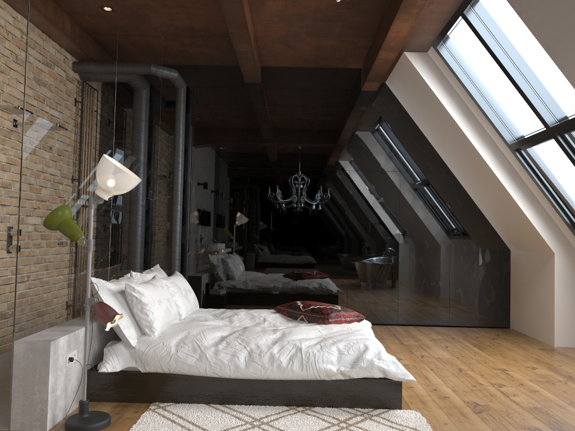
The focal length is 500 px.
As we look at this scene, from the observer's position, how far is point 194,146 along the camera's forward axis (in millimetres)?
6578

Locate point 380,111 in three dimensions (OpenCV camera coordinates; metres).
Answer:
(1.23, -1.37, 6.57)

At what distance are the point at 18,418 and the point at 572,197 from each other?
502 centimetres

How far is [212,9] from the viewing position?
16.3 ft

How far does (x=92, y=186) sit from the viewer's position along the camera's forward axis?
12.6 feet

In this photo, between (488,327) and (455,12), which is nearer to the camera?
(455,12)

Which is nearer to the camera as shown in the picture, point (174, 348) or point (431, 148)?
point (174, 348)

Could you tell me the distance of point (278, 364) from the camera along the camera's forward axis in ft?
10.7

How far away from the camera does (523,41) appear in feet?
13.3

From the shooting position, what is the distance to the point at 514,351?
5.09m

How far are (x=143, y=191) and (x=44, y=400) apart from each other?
2.67 metres

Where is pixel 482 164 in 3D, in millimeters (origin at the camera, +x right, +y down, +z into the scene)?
(2171, -573, 5556)

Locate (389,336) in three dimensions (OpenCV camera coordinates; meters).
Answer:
(1.17, 1.38, 5.66)

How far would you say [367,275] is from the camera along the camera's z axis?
6.48 metres

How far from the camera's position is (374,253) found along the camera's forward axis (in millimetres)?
6491

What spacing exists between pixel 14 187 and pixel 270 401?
3166 mm

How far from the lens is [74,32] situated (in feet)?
11.4

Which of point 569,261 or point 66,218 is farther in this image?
point 569,261

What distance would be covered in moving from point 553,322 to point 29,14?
5.53 m

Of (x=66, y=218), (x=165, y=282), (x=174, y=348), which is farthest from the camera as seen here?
(x=165, y=282)

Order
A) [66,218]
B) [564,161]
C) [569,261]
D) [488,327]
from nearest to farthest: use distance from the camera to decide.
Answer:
[66,218] → [564,161] → [569,261] → [488,327]

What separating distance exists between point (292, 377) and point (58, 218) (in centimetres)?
175

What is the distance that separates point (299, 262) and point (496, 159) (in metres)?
2.68
